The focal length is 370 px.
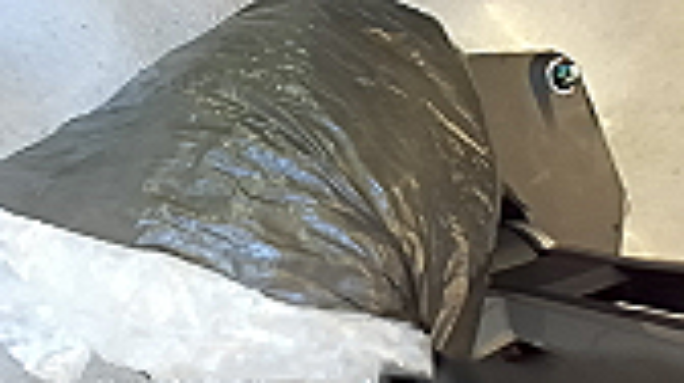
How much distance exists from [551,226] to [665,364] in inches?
14.86

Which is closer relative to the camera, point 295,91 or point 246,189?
point 246,189

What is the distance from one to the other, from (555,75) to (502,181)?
192mm

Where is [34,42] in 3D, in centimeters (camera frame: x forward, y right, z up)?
(66.5, -55.4, 26.9)

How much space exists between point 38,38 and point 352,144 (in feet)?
2.591

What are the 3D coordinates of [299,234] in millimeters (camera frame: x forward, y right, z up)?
(128, -15, -15)

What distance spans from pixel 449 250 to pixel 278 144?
0.284 ft

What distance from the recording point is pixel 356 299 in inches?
4.68

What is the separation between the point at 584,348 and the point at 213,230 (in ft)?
0.770

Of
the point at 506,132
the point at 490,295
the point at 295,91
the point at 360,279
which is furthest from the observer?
the point at 506,132

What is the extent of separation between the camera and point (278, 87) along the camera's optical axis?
0.187 metres

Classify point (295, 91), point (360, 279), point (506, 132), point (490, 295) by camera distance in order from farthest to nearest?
point (506, 132)
point (490, 295)
point (295, 91)
point (360, 279)

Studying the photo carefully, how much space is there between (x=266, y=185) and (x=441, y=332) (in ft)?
0.291

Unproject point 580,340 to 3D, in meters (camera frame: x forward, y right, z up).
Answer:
(0.232, 0.150, -0.093)

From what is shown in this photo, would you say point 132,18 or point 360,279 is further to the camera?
point 132,18

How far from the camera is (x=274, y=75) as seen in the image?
191 millimetres

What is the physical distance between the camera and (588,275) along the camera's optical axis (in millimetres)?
283

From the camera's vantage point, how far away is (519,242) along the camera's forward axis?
0.346m

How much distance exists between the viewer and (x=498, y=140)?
0.522 meters

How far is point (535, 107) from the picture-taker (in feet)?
1.812

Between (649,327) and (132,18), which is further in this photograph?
(132,18)

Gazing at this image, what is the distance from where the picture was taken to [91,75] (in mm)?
687

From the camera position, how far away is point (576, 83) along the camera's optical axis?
1.865ft
